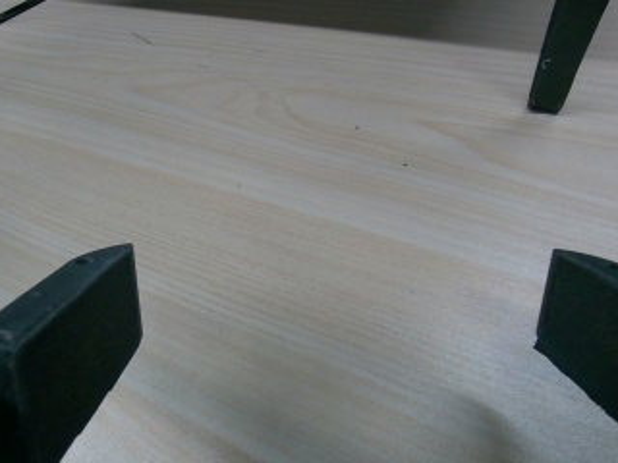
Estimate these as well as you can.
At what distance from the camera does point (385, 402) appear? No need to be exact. around 15 centimetres
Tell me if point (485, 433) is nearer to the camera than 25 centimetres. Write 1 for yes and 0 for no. 1
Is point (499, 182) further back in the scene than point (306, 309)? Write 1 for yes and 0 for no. 1
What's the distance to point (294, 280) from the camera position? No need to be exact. around 19 centimetres
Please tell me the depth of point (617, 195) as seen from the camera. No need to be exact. around 21 centimetres
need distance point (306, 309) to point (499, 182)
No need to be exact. around 12 centimetres
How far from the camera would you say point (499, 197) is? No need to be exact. around 21 centimetres
